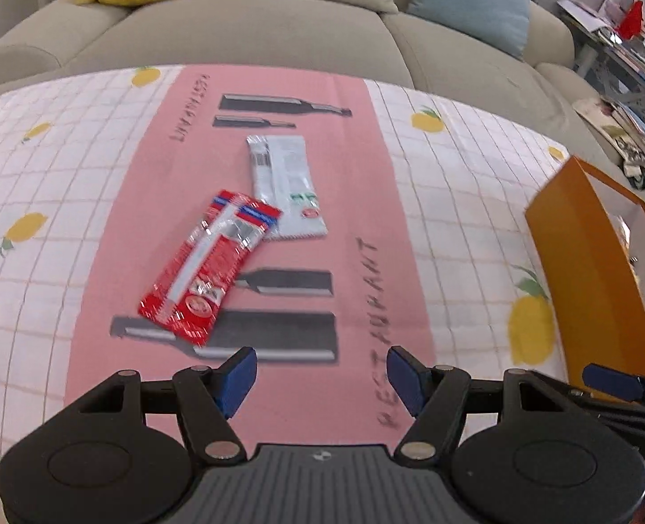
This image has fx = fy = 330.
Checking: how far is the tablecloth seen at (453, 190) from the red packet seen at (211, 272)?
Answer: 0.280 meters
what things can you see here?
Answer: red packet, white packet, orange box, tablecloth, sofa, cushions, gripper
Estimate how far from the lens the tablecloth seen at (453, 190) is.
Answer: 0.360 meters
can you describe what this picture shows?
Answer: a black gripper with blue fingertips faces a table covered with a pink and white cloth, where a red packet and a white packet lie near an orange box, with a beige sofa behind.
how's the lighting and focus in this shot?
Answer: bright and even, slightly soft
